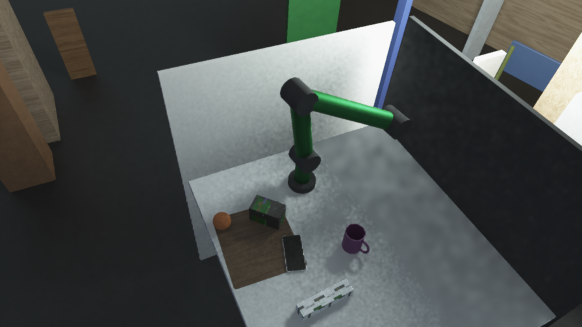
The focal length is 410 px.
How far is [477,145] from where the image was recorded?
1484 mm

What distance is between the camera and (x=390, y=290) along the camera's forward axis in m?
1.417

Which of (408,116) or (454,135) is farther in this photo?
(408,116)

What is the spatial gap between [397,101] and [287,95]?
2.372 ft

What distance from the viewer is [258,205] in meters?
1.533

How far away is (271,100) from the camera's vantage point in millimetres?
1724

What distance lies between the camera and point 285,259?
146.6 cm

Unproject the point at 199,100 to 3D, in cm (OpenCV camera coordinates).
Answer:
(-34.9, -24.2, 155.3)

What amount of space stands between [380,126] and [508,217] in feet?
1.836

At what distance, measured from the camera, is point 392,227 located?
5.227 ft

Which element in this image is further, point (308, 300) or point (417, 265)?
point (417, 265)

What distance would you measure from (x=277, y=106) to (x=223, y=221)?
564mm

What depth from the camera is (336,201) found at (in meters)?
1.663

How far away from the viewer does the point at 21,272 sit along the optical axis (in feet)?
7.413

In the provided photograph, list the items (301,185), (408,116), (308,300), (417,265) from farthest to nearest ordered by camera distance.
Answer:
(408,116)
(301,185)
(417,265)
(308,300)

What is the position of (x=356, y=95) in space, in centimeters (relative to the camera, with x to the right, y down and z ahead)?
(31.6, -32.8, 194.6)

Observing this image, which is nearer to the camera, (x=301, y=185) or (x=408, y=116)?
(x=301, y=185)

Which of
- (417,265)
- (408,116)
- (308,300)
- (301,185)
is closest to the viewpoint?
(308,300)

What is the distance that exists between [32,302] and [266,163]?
1.508 meters

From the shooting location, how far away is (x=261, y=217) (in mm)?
1535

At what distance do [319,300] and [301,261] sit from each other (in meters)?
0.170

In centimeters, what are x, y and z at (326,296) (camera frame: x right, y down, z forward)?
(11.7, 44.3, 134.7)

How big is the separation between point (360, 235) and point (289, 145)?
65.0 cm
